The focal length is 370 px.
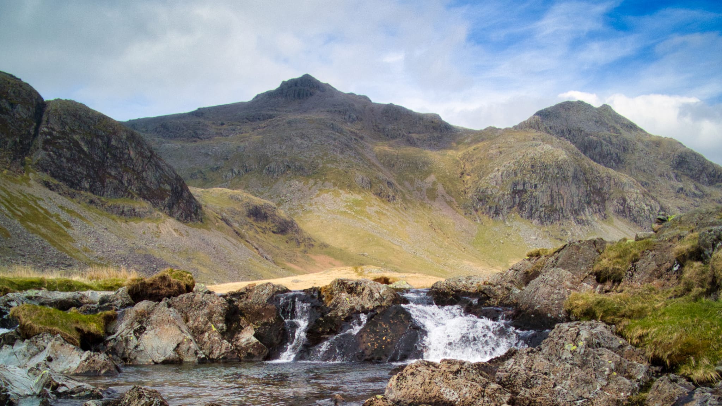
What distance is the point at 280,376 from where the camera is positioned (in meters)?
22.7

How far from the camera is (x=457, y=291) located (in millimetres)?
39031

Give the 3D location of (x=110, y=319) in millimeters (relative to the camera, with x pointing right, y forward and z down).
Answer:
(-19752, 29203, 9229)

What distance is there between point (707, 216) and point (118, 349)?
4520 centimetres

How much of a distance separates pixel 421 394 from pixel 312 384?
8831 mm

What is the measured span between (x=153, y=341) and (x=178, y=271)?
12077mm

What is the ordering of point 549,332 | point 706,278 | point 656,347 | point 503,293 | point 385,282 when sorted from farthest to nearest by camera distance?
1. point 385,282
2. point 503,293
3. point 549,332
4. point 706,278
5. point 656,347

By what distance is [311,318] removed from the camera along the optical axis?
3412 cm

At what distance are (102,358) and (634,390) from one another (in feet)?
88.9

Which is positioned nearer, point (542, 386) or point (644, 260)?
point (542, 386)

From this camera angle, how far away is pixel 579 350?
1596 centimetres

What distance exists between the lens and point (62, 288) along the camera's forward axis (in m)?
37.3

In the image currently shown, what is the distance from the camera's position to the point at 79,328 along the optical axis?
25.6m

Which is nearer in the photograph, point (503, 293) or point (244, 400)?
point (244, 400)

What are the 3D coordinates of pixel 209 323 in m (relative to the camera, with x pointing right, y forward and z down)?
(-12.18, 29.81, 9.71)

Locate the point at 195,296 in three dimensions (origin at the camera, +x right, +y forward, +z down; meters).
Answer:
(-14.25, 31.83, 8.09)

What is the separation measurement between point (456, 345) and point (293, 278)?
45150 millimetres

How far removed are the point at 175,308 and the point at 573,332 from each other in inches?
1131

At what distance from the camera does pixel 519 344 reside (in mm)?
26797

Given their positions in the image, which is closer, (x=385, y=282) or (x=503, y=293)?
(x=503, y=293)

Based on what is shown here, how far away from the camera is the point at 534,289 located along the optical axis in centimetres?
3161

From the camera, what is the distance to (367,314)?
110ft

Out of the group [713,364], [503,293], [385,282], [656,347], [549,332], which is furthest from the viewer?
[385,282]
